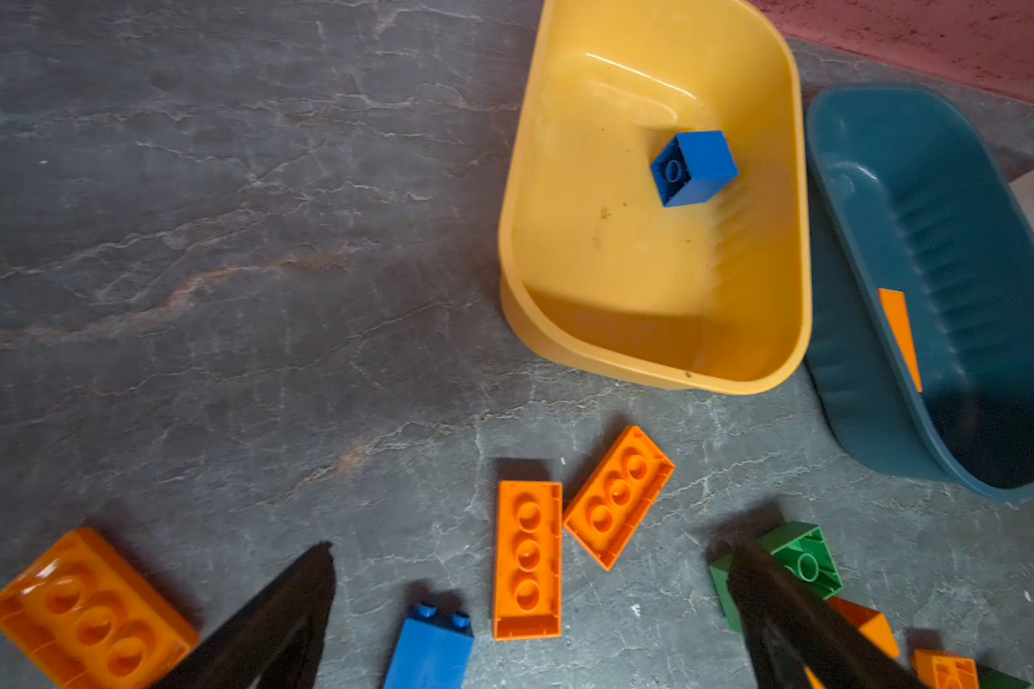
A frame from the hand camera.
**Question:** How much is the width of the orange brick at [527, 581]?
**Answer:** About 3.2 centimeters

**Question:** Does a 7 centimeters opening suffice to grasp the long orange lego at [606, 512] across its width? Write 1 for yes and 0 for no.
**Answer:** 1

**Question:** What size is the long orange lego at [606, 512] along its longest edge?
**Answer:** About 6.5 centimeters

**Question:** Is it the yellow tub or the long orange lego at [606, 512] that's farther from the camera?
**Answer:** The yellow tub

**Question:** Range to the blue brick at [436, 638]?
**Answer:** About 17.5 centimeters

